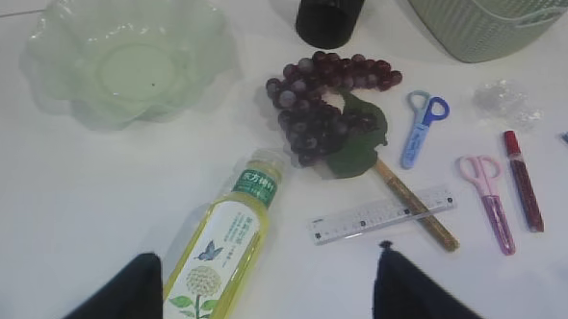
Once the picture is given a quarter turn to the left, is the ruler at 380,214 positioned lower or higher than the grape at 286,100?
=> Higher.
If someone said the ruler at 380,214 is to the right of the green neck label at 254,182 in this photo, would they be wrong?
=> No.
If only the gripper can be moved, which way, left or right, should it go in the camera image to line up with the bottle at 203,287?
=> Left.
